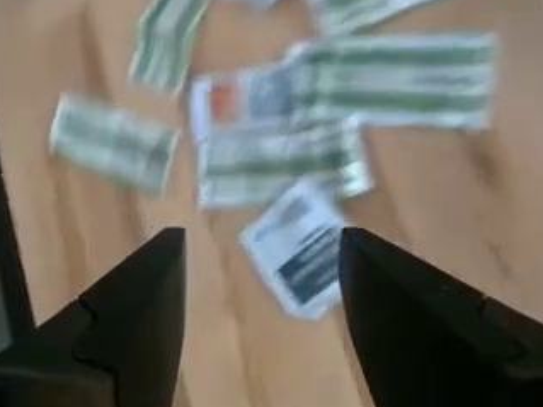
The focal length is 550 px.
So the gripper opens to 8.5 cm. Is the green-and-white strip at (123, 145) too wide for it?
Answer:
no
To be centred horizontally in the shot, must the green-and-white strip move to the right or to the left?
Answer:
right
